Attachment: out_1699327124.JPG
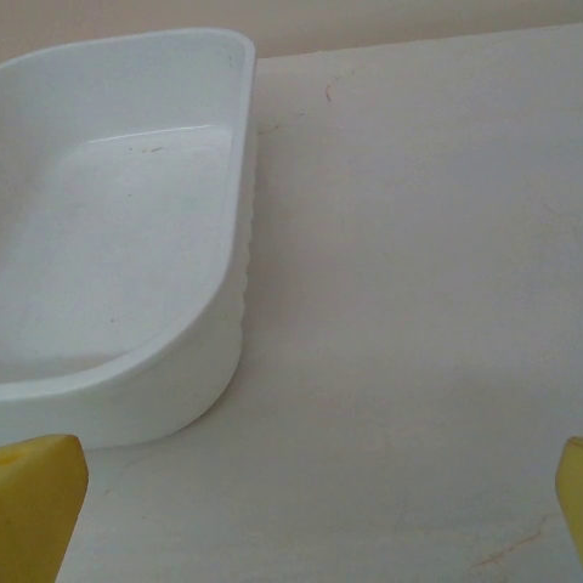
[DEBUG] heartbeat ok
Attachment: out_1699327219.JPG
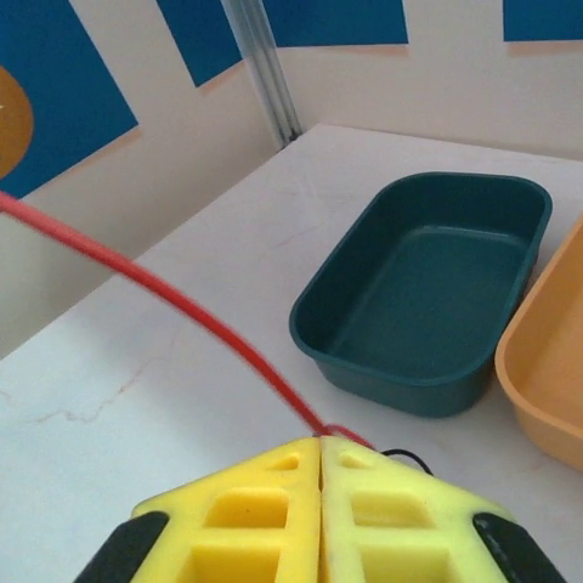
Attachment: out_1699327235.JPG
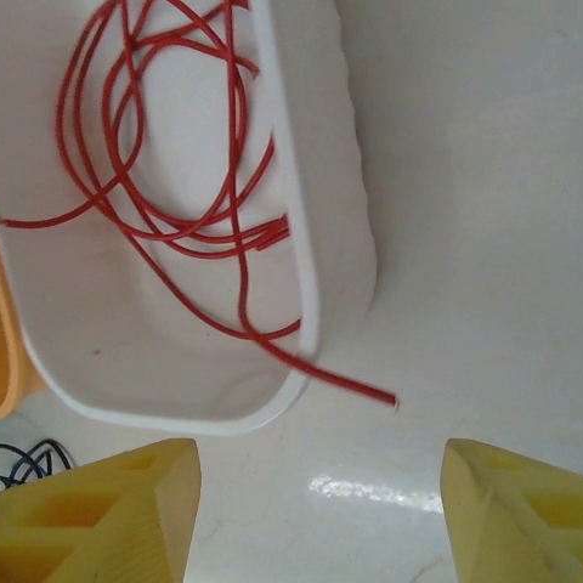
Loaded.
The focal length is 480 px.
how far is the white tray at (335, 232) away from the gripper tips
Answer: The white tray at (335, 232) lies roughly 0.07 m from the fingertips.
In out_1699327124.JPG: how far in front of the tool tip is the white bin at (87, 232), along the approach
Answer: Looking down the gripper's axis, the fingertips are behind the white bin at (87, 232) by 0.18 m.
